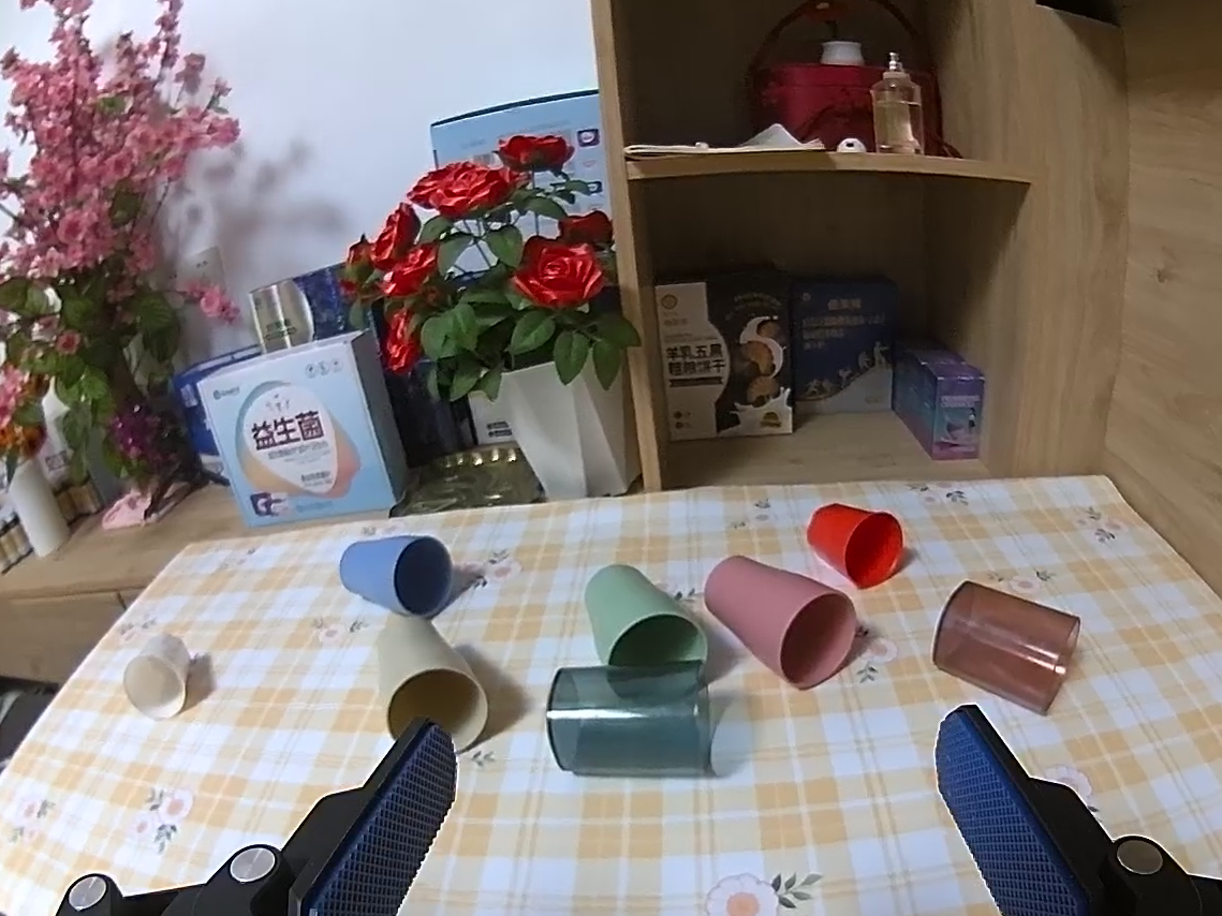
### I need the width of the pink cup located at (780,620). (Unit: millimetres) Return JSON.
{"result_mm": 65}

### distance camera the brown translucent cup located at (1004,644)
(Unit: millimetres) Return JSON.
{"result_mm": 401}

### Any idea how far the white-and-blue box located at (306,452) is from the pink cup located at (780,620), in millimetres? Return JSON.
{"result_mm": 691}

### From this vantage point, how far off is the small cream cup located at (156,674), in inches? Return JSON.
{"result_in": 17.4}

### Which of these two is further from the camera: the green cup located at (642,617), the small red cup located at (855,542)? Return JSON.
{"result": "small red cup"}

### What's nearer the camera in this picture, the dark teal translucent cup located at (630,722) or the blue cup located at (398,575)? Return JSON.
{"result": "dark teal translucent cup"}

